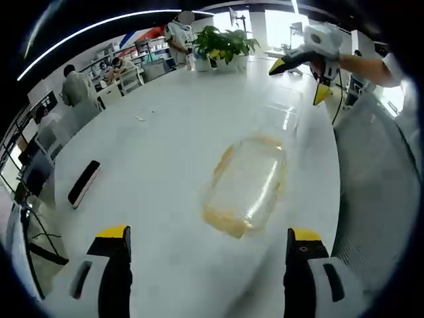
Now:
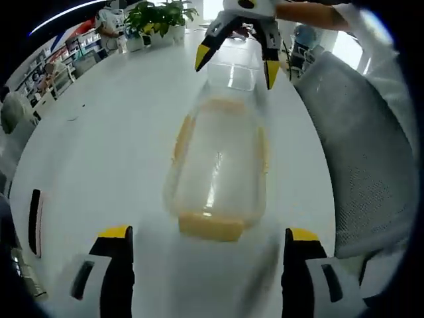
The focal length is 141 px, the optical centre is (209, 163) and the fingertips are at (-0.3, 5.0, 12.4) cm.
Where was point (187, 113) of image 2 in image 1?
[233, 141]
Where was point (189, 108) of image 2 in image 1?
[237, 137]
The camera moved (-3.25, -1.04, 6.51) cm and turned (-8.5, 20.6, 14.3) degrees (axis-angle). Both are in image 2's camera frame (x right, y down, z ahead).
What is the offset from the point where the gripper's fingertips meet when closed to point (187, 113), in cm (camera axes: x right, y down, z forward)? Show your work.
Same point in image 1: (233, 141)
Lens distortion: too large to triangulate
Depth by eye ~ 21.7 cm
Right of the camera ~ -3.7 cm
Down from the camera ~ -8.2 cm
From the fingertips = (right, down, depth) - fingertips = (-3.7, -8.2, 21.7) - (-0.3, 5.0, 12.4) = (-3.4, -13.2, 9.3) cm
Between the fingers? no
